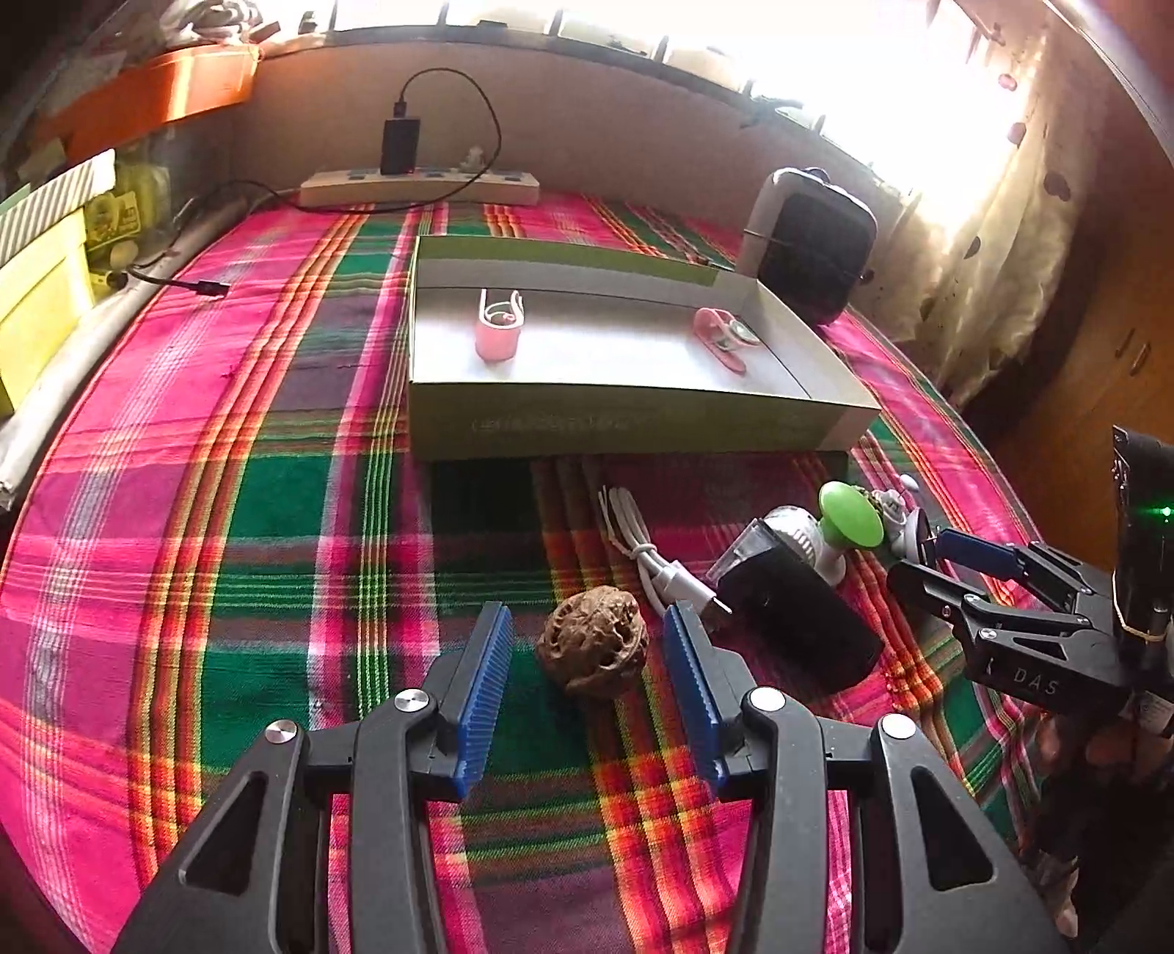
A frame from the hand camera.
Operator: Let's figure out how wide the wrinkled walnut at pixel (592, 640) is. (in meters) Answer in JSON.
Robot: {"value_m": 0.030}
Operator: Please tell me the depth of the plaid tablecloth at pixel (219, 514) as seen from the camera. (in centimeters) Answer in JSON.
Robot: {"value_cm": 12.3}
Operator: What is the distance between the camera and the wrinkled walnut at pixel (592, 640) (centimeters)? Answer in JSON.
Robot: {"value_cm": 10.8}
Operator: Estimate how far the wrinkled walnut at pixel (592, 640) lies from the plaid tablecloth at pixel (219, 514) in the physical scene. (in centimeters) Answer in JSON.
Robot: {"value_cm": 13.7}
